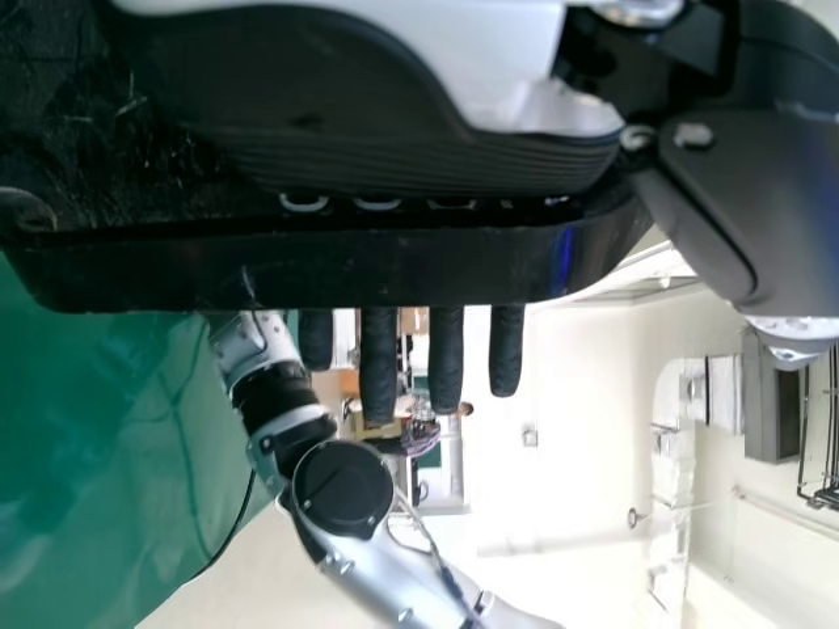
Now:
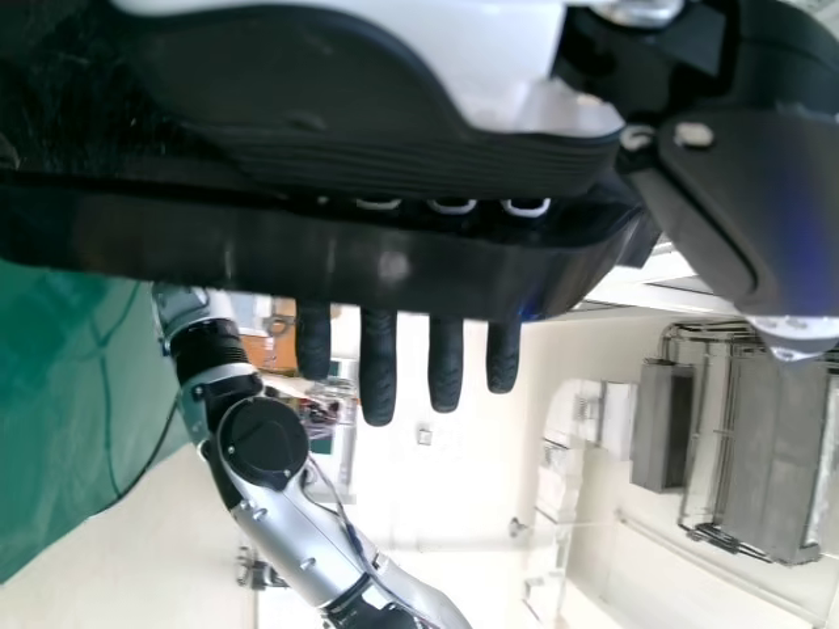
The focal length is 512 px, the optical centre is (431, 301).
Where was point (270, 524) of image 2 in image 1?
[361, 576]
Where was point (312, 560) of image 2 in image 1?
[409, 610]
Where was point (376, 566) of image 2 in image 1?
[480, 609]
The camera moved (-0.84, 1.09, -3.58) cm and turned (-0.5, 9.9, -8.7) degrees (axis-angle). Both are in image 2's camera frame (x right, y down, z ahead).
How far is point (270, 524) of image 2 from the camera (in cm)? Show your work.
Same point in image 1: (361, 576)
Lens distortion: too large to triangulate
Estimated depth ~ 30.3 cm
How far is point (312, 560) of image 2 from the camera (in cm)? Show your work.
Same point in image 1: (409, 610)
Lens distortion: too large to triangulate
Estimated depth ~ 29.9 cm
